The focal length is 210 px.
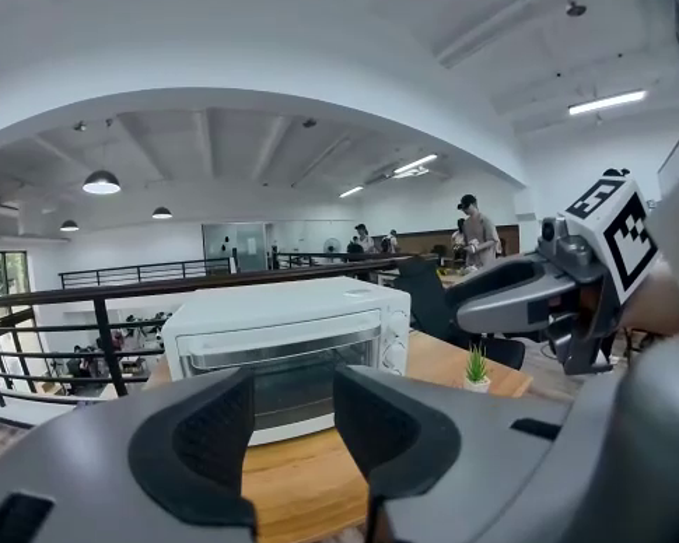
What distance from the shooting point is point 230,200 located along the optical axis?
4.970 m

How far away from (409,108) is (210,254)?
5.559 metres

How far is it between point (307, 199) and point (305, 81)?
4.990 meters

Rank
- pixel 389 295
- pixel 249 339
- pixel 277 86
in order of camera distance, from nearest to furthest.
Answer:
pixel 249 339, pixel 389 295, pixel 277 86

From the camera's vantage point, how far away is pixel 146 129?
7.145 feet

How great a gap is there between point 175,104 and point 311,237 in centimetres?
539.1

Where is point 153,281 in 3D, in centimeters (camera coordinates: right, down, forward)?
(-97.0, 6.4, 84.3)

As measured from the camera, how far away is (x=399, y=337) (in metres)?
0.399

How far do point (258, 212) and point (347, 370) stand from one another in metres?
6.001

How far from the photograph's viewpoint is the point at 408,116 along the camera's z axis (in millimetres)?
1695

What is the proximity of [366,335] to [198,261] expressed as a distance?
6.045 m

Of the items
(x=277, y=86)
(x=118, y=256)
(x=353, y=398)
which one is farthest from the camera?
(x=118, y=256)

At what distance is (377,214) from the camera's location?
642.5 cm

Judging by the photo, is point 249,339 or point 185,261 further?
point 185,261

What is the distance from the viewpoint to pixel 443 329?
1404mm

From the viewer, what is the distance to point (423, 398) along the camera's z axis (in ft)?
0.197

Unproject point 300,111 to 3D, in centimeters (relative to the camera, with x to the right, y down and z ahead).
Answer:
(-24.2, -118.3, 130.2)

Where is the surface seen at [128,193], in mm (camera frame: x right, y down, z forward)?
(-5061, -1936, 3360)

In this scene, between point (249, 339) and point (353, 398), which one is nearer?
point (353, 398)

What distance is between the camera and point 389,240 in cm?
562.4

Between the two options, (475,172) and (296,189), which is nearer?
(475,172)

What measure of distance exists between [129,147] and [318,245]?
5.276m

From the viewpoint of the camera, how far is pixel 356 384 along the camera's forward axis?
83mm
